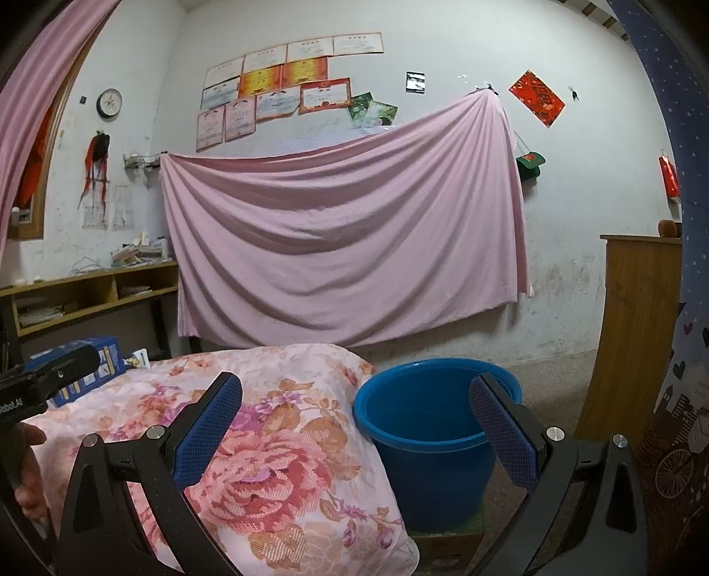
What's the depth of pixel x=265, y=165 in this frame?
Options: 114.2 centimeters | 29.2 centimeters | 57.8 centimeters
114.2 centimeters
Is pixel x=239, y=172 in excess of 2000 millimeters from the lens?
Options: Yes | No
No
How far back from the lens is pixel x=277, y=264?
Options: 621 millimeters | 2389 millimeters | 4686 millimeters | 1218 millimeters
1218 millimeters
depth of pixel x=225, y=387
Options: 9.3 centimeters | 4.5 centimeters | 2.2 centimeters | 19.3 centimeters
9.3 centimeters
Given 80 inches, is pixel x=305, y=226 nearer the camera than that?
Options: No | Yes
Yes
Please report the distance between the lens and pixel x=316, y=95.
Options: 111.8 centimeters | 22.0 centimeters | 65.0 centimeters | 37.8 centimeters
111.8 centimeters
